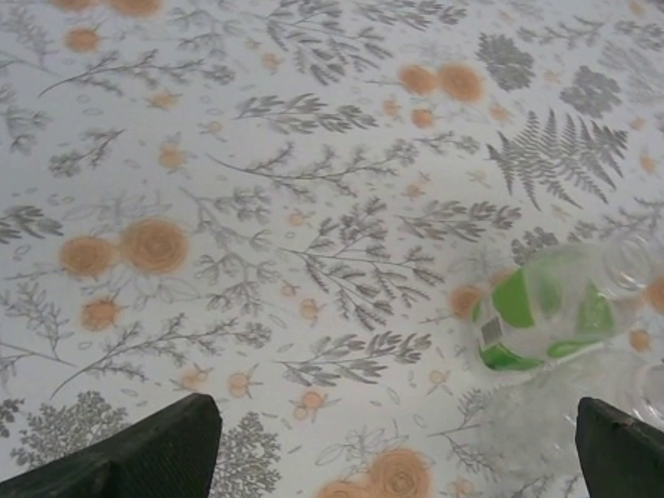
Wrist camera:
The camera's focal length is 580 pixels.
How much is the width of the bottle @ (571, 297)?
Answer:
Around 58mm.
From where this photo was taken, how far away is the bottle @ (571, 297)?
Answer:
Around 315mm.
